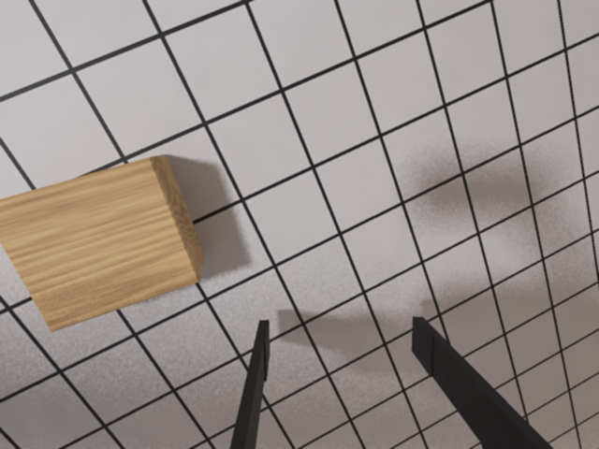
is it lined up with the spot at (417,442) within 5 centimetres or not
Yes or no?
no
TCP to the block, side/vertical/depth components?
8.4 centimetres to the left, 4.9 centimetres up and 3.3 centimetres back
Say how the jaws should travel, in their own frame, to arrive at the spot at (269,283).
3.3 centimetres to the left, 2.0 centimetres up and 1.3 centimetres forward
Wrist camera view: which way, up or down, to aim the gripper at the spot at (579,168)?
up
